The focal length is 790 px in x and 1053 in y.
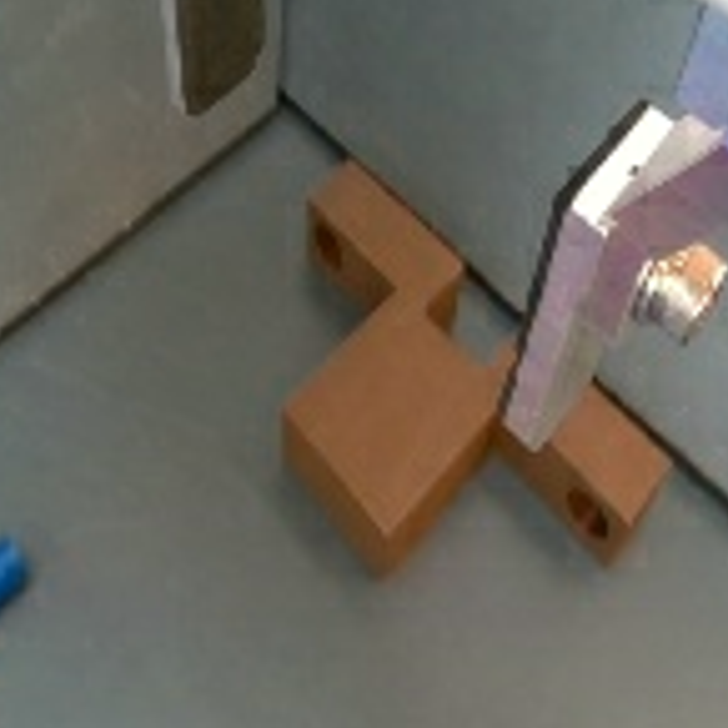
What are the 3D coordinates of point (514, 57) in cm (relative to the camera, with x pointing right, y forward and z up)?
(7.1, 38.0, 10.9)

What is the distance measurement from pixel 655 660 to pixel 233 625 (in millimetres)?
163

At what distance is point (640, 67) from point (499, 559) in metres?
0.17

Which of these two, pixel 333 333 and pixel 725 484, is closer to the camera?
pixel 725 484

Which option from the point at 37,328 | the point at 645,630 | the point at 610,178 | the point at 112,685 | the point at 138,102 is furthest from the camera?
the point at 138,102

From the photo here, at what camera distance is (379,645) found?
0.997 feet

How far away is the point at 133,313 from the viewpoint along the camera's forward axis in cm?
37.1

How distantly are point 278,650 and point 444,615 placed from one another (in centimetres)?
6.6

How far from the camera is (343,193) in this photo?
0.37 m

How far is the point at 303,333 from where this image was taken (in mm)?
372

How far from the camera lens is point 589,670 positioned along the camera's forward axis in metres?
0.30

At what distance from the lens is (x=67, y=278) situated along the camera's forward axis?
0.37 metres

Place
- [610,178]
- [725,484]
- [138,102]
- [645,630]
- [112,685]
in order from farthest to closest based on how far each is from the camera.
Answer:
[138,102] → [725,484] → [645,630] → [112,685] → [610,178]

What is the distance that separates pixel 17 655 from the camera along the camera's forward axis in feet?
0.95

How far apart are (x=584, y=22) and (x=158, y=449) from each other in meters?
0.24

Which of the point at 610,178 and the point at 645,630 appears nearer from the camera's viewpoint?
the point at 610,178

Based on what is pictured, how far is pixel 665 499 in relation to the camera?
0.34 meters

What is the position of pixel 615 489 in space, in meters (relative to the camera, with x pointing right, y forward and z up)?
(0.096, 0.308, -0.036)

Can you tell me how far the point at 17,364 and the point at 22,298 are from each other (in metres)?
0.02

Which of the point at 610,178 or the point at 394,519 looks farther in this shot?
the point at 394,519

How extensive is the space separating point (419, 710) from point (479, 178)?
19.3 centimetres

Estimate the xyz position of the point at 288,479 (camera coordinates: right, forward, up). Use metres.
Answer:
(-0.033, 0.335, -0.037)

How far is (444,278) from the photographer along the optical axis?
353 millimetres
